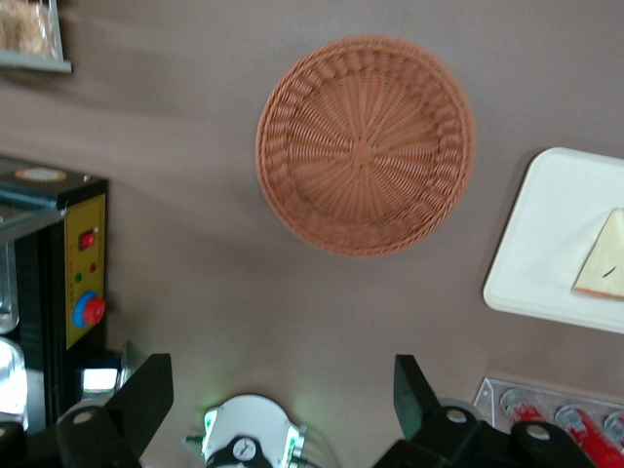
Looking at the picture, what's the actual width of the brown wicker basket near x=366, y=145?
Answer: 288 mm.
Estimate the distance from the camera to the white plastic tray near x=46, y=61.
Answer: 496 mm.
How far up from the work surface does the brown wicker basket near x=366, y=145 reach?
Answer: 60 mm.
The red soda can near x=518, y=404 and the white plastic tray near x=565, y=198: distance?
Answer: 360 mm.
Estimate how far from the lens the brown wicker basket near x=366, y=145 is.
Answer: 545 mm.
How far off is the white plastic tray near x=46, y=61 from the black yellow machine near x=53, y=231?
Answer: 224 mm.
